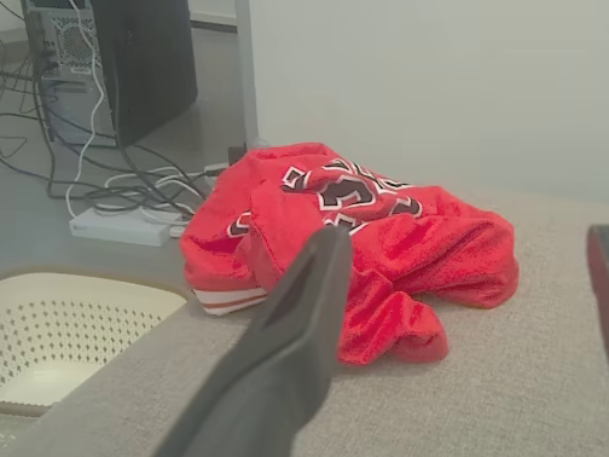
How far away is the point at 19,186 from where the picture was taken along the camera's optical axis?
1680mm

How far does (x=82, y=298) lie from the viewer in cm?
94.8

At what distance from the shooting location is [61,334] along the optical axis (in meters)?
0.973

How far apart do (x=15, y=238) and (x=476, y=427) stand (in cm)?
134.6

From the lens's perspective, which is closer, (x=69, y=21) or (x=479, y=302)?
(x=479, y=302)

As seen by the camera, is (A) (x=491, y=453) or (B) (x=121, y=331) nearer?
(A) (x=491, y=453)

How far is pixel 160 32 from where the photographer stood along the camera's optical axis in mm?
1923

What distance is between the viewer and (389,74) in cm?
86.9

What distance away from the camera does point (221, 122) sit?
2.045 meters

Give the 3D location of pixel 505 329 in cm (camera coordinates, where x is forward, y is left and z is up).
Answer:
(33.2, -11.5, -6.0)

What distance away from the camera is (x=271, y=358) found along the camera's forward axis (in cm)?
8.1

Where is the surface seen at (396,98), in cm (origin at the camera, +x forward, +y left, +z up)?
(87.8, -13.5, 19.3)

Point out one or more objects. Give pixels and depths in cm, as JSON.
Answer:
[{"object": "black computer tower", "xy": [123, 46], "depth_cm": 174.4}]

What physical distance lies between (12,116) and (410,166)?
5.402 ft

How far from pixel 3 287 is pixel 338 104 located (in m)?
0.517

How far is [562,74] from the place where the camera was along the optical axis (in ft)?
2.368
